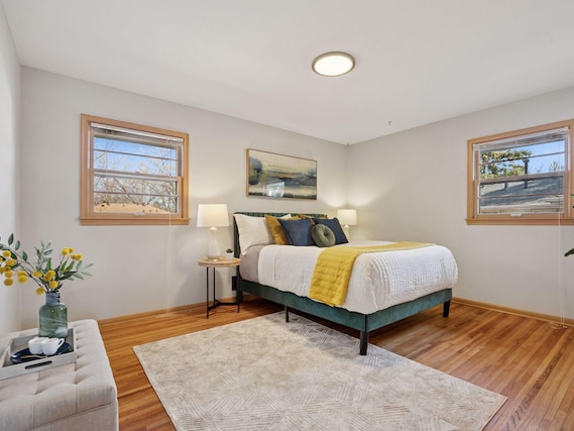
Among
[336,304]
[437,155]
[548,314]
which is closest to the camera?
[336,304]

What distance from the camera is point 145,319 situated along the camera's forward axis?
333 centimetres

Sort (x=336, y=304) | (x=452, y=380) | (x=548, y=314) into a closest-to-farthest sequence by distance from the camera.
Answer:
1. (x=452, y=380)
2. (x=336, y=304)
3. (x=548, y=314)

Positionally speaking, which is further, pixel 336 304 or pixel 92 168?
pixel 92 168

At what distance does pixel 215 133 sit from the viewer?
156 inches

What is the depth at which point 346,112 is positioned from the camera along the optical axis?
3.87 meters

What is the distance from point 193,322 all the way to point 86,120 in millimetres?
2377

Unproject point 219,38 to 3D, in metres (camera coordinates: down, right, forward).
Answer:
(-1.40, -0.53, 2.35)

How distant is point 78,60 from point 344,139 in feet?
12.5

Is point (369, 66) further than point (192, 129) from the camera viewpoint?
No

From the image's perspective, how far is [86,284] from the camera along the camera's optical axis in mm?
3081

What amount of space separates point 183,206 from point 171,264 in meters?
0.72

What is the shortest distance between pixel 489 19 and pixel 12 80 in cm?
367

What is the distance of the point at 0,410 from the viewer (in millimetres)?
1022

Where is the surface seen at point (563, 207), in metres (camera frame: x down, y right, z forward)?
(-0.09, 3.03, 3.06)

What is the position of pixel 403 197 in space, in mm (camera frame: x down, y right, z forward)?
(-287, 1851, 4560)

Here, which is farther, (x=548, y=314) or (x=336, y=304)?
(x=548, y=314)

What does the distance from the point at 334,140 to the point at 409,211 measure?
6.04 feet

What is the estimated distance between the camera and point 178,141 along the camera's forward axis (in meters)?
3.69

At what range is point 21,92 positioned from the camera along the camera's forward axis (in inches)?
112

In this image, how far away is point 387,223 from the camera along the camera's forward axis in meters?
4.78

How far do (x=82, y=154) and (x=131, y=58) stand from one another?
1132 mm

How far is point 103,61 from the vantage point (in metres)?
2.73
